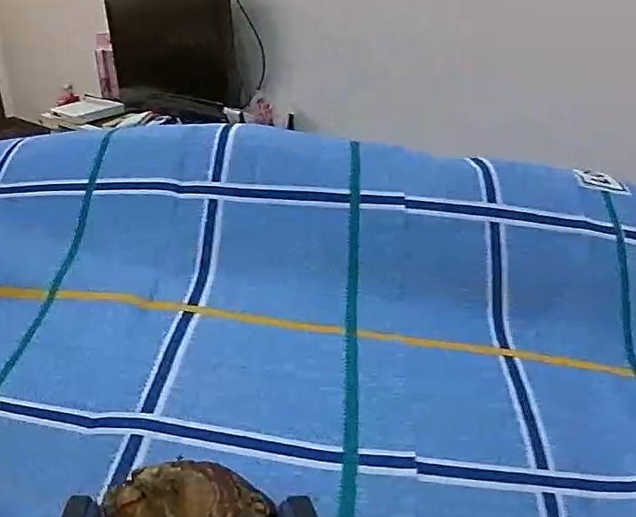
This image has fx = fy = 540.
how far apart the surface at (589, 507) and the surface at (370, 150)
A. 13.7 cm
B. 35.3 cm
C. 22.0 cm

C. 22.0 cm

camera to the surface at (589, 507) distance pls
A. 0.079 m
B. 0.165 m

B. 0.165 m

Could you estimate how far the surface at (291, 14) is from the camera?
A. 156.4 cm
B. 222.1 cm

A. 156.4 cm

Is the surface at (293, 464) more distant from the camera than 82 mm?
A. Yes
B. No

A. Yes

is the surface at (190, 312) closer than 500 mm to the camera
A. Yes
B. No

A. Yes

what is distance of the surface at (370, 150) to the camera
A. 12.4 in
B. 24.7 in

A. 12.4 in

